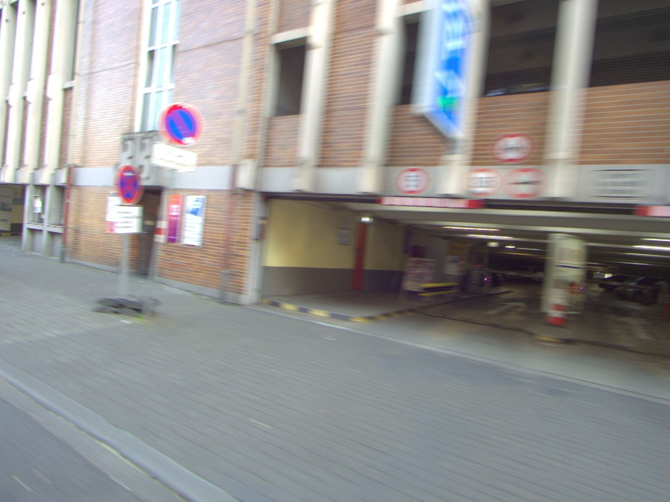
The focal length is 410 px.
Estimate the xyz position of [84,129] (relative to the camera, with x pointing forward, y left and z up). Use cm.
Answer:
(1128, 677, 316)

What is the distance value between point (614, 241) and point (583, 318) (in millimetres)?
2412

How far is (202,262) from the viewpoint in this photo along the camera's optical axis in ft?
28.0

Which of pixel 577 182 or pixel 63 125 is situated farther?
pixel 63 125

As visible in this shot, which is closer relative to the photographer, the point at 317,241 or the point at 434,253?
the point at 317,241

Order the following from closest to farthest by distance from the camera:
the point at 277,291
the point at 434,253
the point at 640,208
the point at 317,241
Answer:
the point at 640,208 → the point at 277,291 → the point at 317,241 → the point at 434,253

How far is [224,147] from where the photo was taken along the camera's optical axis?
27.5 ft

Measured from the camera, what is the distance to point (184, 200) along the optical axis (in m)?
8.95

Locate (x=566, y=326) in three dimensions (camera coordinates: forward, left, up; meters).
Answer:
(9.08, -5.13, -1.60)

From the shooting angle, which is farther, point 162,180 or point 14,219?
point 14,219

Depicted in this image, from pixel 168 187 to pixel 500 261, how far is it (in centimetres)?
3935

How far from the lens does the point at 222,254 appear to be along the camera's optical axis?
27.2 feet

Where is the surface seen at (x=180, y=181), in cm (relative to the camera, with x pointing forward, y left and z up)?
(906, 336, 146)

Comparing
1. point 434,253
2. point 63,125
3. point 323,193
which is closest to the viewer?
point 323,193

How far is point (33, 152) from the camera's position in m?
12.9

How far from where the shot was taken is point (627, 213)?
513cm

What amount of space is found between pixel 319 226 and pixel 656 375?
7048mm

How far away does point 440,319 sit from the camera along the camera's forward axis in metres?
9.01

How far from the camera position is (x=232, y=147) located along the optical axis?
27.2ft

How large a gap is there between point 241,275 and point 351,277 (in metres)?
4.54

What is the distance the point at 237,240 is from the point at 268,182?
1.24 m

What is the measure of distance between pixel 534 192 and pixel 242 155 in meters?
5.27

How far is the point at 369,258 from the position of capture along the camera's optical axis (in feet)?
41.9
